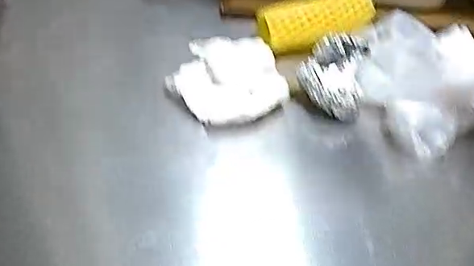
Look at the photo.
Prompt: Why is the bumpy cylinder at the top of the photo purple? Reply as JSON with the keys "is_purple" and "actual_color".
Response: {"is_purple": false, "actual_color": "yellow"}

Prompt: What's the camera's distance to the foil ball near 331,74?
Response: about 0.328 m

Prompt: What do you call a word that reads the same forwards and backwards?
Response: A palindrome

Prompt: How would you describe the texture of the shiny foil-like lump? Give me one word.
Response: Crinkled

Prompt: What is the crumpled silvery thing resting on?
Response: A grey metallic surface

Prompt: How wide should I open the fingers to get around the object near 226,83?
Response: about 0.076 m

